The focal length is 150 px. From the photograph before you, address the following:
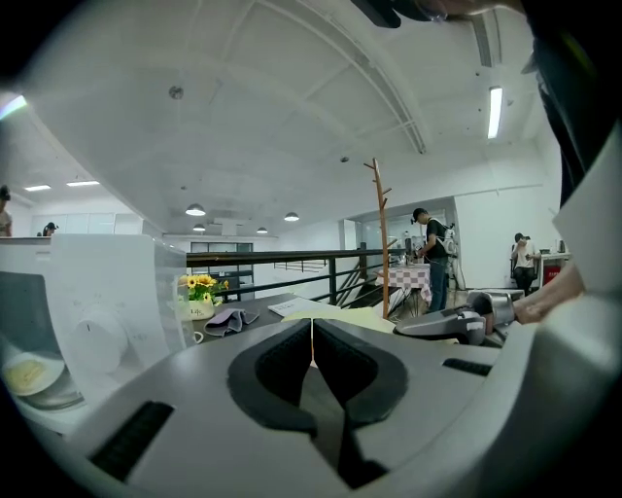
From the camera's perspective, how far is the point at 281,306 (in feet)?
2.063

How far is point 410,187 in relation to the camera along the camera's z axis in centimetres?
317.3

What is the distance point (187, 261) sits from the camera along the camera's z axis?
0.631m

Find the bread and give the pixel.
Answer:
(25,374)

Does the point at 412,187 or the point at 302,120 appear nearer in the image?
the point at 302,120

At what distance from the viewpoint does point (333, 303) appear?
1.348m

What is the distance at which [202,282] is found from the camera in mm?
501

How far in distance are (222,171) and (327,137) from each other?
297.8cm

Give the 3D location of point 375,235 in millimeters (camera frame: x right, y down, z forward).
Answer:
(2352, -490, 5081)

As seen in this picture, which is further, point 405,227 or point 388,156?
point 405,227

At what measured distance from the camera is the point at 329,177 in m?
4.514

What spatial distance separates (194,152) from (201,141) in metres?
0.411

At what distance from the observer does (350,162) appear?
377.5 cm

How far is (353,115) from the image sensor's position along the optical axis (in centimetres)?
220.1

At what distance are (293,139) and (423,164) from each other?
321.2cm

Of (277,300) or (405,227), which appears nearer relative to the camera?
(277,300)

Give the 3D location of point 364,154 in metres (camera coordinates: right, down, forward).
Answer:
(1.429, -2.521, 3.372)

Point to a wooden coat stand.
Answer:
(384, 239)

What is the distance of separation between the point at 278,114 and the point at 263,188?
285.5 cm

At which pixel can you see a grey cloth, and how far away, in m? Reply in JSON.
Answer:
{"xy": [228, 318], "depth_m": 0.430}
